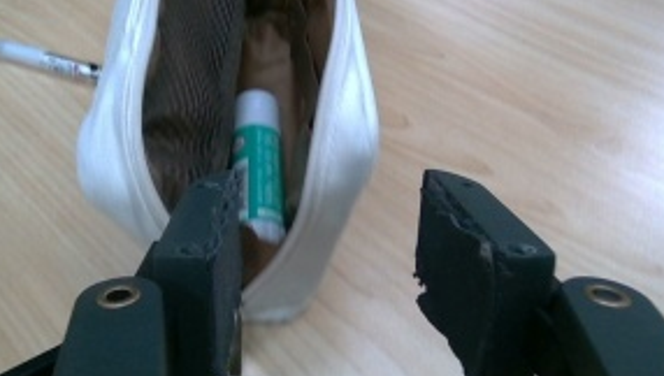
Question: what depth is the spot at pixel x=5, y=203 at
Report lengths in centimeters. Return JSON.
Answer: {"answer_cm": 23.9}

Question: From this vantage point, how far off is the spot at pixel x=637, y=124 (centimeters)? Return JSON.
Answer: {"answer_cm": 28.7}

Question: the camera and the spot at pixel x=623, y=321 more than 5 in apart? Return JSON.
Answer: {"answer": false}

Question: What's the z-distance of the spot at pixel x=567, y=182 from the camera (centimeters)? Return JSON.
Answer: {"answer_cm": 26.1}

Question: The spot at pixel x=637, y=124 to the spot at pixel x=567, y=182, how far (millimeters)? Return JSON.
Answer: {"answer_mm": 64}

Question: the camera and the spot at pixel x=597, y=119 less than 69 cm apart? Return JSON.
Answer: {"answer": true}

